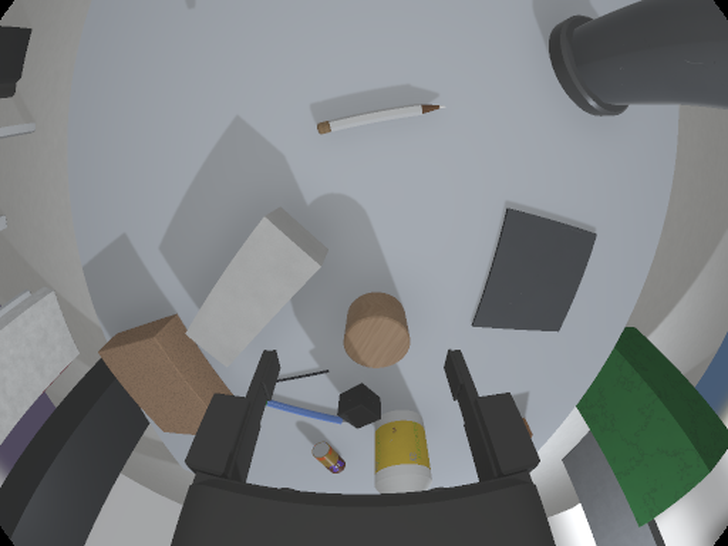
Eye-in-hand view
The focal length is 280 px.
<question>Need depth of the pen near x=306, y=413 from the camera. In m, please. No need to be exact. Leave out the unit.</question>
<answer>0.27</answer>
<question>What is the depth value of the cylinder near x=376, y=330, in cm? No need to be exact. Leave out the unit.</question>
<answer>19</answer>
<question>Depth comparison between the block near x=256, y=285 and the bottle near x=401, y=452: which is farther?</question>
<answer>bottle</answer>
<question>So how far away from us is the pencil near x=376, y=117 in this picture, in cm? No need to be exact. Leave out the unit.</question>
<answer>16</answer>
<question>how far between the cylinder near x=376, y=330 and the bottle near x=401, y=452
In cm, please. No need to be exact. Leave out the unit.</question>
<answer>14</answer>
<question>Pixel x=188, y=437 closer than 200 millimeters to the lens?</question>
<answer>No</answer>
